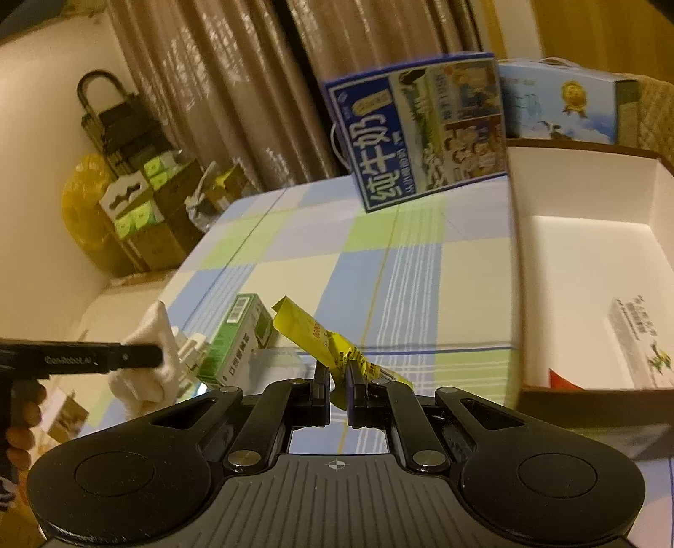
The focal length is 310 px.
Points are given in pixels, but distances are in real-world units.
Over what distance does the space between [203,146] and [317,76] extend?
2.700 ft

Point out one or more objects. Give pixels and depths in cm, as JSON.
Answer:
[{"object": "desk", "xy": [400, 269], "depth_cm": 39.2}, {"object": "yellow packet", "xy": [332, 345], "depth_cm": 13.6}, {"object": "open brown box", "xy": [589, 202], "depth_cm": 31.7}]

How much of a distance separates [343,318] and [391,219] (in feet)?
0.67

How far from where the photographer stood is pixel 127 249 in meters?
1.28

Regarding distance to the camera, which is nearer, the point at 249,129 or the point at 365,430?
the point at 365,430

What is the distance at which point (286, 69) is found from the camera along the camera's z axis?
119.7 centimetres

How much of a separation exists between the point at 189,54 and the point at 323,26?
2.498 feet

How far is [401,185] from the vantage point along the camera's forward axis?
488 mm

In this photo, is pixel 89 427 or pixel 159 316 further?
pixel 89 427

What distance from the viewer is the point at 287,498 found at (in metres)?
0.05

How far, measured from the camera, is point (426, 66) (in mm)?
360

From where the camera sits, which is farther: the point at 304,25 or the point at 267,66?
the point at 267,66

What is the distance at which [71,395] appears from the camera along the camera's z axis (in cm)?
88.4

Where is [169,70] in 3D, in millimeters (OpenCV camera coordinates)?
(-955, -1282, 1316)

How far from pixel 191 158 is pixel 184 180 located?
201 millimetres

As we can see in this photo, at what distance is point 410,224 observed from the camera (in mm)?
458

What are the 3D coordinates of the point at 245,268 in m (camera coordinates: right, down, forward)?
(-0.149, -0.038, 0.513)

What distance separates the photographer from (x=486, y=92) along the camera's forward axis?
0.38m
